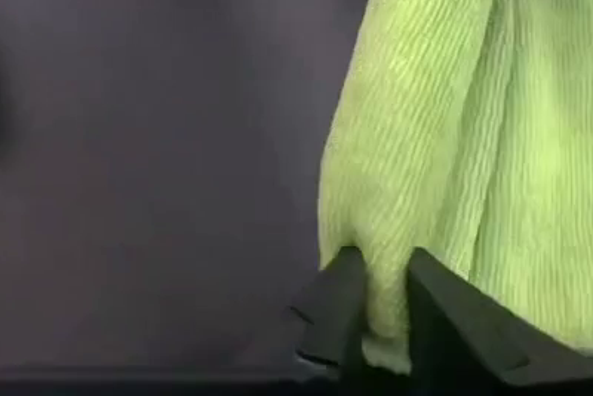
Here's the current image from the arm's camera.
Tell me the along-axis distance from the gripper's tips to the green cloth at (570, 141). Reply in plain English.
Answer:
0.030 meters from the fingertips.
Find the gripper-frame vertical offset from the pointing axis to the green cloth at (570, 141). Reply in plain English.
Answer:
You'd move 0.021 meters up.
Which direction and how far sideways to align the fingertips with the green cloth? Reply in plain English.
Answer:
Looks like 0.051 meters right.
